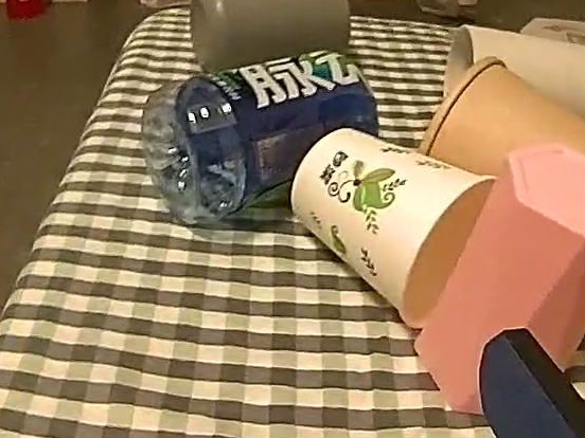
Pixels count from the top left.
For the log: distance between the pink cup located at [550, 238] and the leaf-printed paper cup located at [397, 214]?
7.1 cm
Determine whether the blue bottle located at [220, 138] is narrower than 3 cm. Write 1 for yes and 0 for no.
0
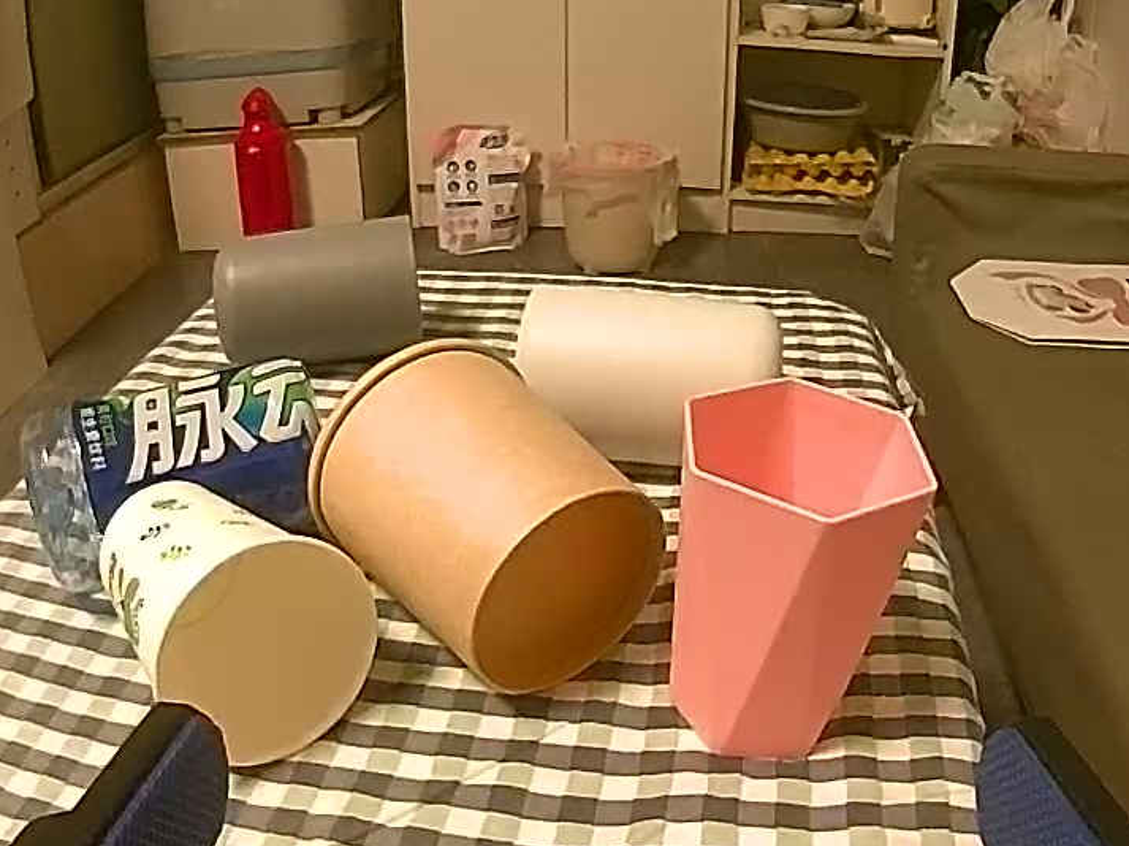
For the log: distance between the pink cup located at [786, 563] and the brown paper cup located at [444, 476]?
10.4 cm
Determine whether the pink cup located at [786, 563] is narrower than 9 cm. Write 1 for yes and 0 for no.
1
